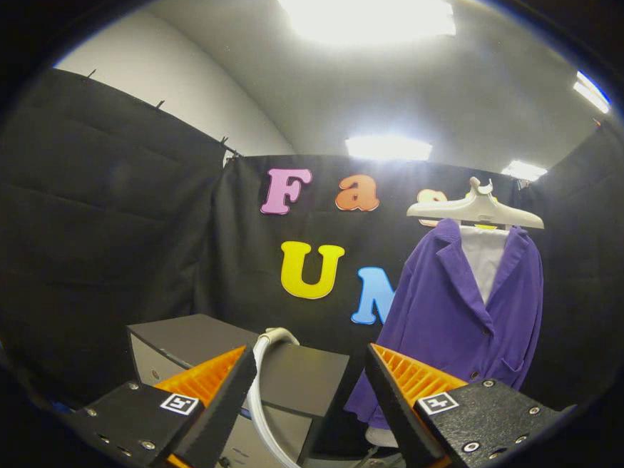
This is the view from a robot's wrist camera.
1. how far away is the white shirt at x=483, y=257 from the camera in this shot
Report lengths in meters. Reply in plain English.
From the viewpoint of this photo, the white shirt at x=483, y=257 is 0.412 meters away.
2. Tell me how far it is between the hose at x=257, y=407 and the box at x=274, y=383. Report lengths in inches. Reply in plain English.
As the crow flies, the hose at x=257, y=407 to the box at x=274, y=383 is 3.7 inches.
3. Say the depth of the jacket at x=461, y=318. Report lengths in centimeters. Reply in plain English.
The estimated depth of the jacket at x=461, y=318 from the camera is 37.7 centimeters.
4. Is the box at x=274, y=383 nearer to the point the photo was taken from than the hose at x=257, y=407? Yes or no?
No.
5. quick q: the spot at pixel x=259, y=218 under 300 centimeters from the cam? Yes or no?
Yes.
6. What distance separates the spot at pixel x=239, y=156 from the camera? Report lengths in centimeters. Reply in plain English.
Looking through the camera, the spot at pixel x=239, y=156 is about 137.8 centimeters away.
